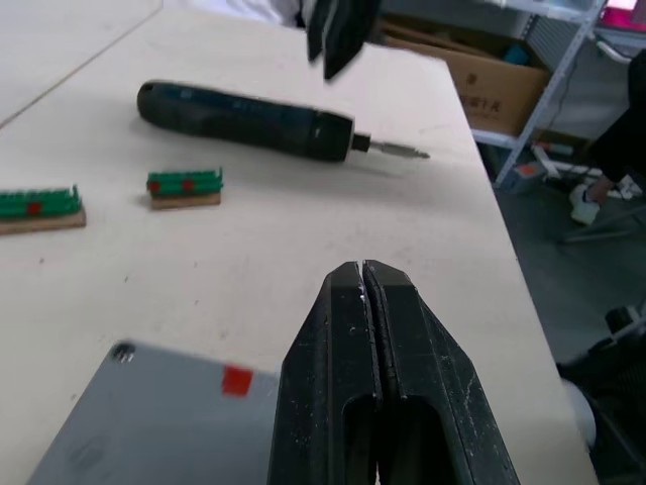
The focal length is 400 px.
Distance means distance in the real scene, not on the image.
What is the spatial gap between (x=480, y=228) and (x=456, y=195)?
0.139 ft

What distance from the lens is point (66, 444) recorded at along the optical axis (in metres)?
0.110

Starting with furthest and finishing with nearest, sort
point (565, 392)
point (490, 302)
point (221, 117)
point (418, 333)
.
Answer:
point (221, 117)
point (490, 302)
point (565, 392)
point (418, 333)

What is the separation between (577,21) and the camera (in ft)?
4.474

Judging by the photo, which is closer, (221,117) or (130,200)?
(130,200)

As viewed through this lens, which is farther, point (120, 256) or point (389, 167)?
point (389, 167)

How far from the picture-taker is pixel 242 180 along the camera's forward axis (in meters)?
0.299

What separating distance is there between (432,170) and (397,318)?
315 mm

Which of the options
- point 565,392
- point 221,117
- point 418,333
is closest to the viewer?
point 418,333

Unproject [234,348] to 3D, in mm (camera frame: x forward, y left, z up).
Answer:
(198, 44, -53)

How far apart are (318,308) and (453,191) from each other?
0.296 m

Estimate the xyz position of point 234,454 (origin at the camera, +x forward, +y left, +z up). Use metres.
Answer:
(0.115, 0.026, -0.062)

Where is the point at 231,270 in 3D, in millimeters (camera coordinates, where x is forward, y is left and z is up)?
(234, 54, -17)

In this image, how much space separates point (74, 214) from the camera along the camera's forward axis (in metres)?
0.235

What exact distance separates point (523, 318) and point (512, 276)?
0.037 meters

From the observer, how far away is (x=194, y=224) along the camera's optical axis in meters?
0.255

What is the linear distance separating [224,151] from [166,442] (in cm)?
25.0

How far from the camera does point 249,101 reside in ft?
1.044

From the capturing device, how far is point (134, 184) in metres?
0.273

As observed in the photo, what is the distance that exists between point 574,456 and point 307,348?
7.79 inches

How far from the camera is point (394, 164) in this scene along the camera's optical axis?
35.7cm

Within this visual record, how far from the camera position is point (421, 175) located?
1.153 ft

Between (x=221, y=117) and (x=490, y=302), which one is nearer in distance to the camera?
(x=490, y=302)
